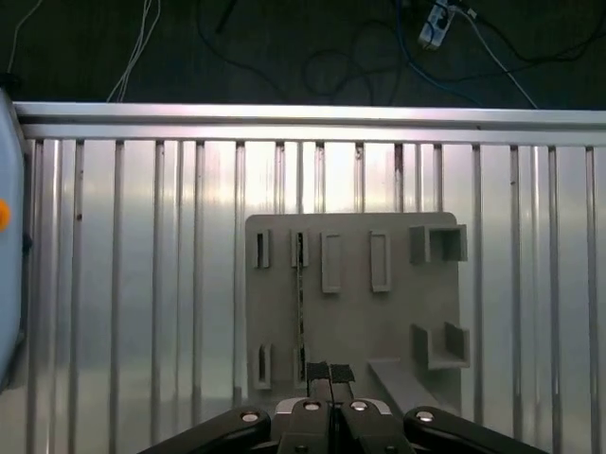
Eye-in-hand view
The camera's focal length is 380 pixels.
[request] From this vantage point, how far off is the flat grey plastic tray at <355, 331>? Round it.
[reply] 36 centimetres
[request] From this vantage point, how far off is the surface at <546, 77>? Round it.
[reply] 122 centimetres
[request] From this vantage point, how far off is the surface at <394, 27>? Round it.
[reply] 121 centimetres
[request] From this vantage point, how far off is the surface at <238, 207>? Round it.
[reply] 37 centimetres
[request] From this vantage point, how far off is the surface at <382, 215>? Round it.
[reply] 36 centimetres
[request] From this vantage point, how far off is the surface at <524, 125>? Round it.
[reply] 38 centimetres
